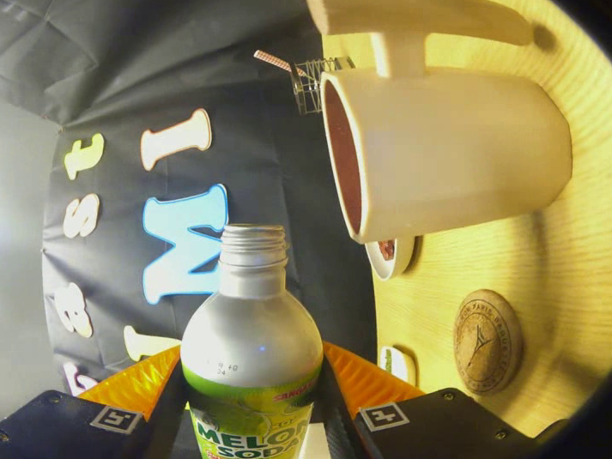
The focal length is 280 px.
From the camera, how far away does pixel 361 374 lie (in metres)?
0.104

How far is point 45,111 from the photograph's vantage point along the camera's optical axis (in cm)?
78.2

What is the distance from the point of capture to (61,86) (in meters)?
0.679

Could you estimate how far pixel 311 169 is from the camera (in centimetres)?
67.7

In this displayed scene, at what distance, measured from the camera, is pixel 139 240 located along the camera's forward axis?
0.725 meters

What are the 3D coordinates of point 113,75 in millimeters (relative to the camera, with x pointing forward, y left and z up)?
(721, 686, 690)

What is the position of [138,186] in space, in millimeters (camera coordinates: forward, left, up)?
(764, 520, 160)

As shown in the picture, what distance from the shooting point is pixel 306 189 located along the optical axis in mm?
670

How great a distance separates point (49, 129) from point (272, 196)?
1.327 meters

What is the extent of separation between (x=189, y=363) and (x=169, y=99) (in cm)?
102.4

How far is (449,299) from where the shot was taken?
25.5 cm

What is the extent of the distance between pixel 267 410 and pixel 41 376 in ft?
5.074

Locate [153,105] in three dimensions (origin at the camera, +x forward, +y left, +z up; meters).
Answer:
(0.827, 0.536, 0.535)

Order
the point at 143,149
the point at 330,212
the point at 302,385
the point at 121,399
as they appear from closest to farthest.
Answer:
1. the point at 121,399
2. the point at 302,385
3. the point at 330,212
4. the point at 143,149

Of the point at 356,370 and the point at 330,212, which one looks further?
the point at 330,212

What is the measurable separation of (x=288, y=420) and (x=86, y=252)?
3.303ft

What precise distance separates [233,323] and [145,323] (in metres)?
0.766

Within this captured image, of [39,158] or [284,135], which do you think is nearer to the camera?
[284,135]

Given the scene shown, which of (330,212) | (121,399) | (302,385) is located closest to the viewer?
(121,399)

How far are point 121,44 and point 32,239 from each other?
106.4 centimetres

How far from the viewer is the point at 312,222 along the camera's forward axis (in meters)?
0.654

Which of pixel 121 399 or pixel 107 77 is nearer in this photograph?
pixel 121 399

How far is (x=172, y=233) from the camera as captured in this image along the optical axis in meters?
0.706
